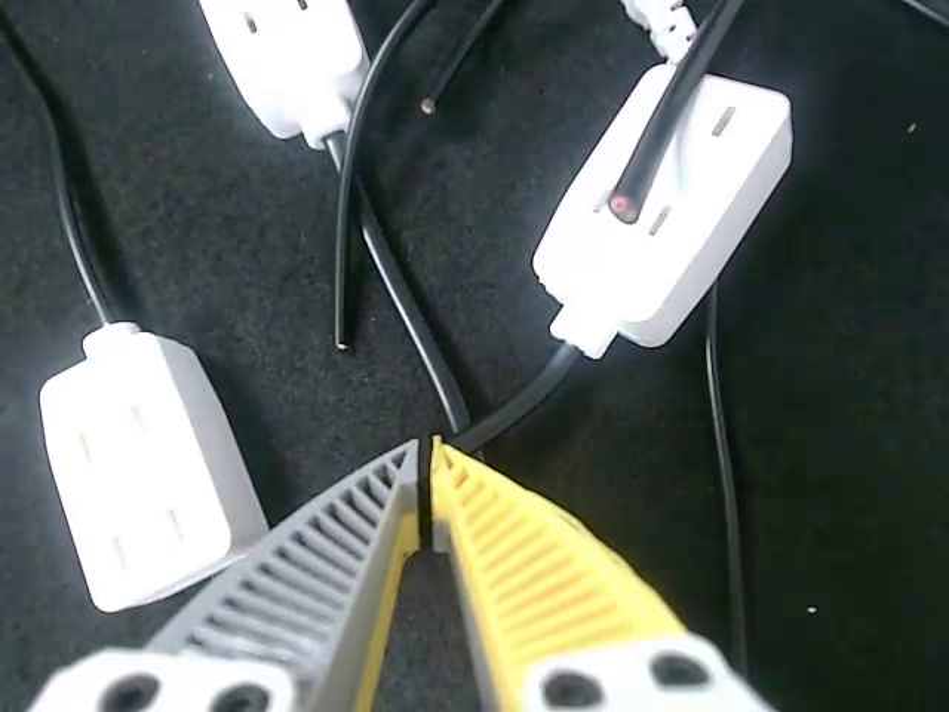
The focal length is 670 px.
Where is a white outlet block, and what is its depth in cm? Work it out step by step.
Pixel: (630, 281)
Edges: (572, 342), (739, 83)
Span in the image = √((739 - 572)² + (342 - 83)²) = 308 px
Real span ≈ 5.6 cm
Distance from the camera = focal length · real span / span in the image = 670 · 5.6 / 308 = 12.2 cm
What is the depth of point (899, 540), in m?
0.13
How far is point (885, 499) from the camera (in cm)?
13.3
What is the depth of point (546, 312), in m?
0.14
